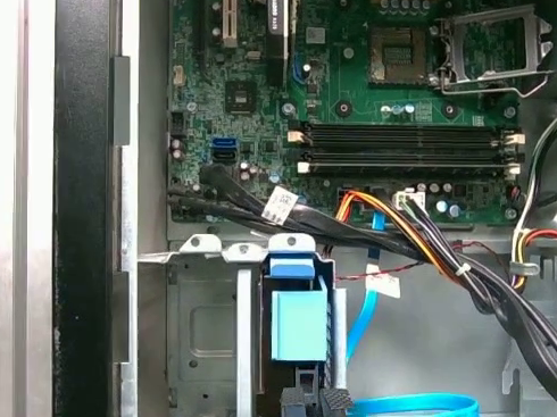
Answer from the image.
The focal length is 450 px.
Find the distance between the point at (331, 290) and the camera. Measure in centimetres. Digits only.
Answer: 18.0
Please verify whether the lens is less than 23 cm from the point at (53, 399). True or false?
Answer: True
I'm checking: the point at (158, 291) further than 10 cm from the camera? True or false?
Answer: True
